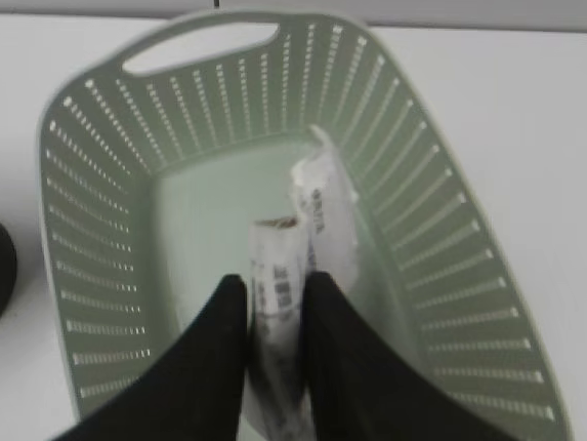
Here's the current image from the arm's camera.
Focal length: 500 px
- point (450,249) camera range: 0.21 m.
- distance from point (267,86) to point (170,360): 0.17 m.
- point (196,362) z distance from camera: 0.08 m.
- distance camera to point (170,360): 0.08 m.
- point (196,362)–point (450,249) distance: 0.16 m.
